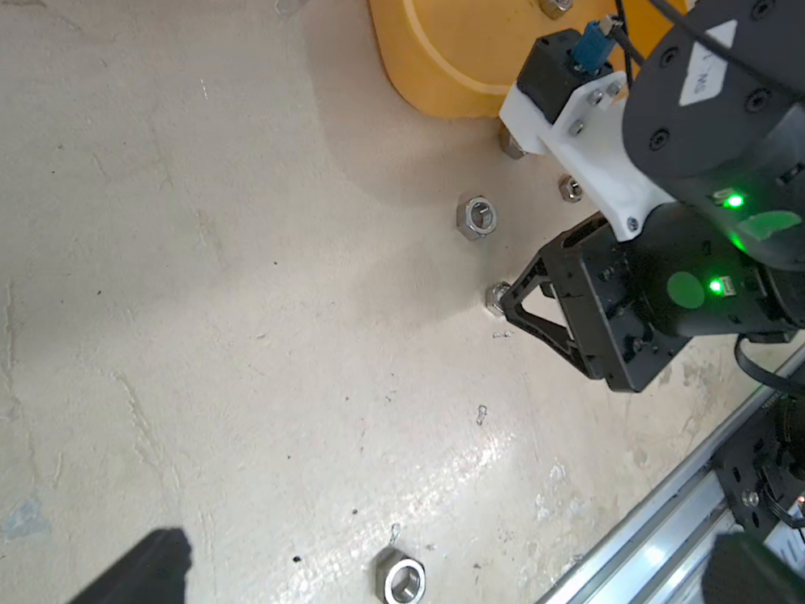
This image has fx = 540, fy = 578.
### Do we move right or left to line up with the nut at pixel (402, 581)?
The answer is left.

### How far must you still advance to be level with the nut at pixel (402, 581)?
About 0.122 m along the axis.

